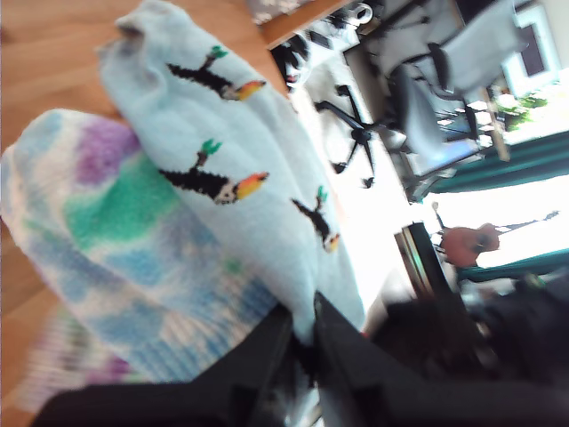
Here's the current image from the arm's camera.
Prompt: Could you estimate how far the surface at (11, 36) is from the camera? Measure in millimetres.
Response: Approx. 354 millimetres.

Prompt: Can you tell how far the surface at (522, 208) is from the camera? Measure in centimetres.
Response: Approx. 341.8 centimetres.

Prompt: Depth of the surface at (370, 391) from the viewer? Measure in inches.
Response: Approx. 2.6 inches.

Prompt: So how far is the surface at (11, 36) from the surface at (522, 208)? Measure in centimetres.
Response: Approx. 377.5 centimetres.

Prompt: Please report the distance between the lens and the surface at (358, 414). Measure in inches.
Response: Approx. 2.8 inches.

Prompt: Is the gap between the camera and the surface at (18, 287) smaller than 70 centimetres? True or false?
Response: True.

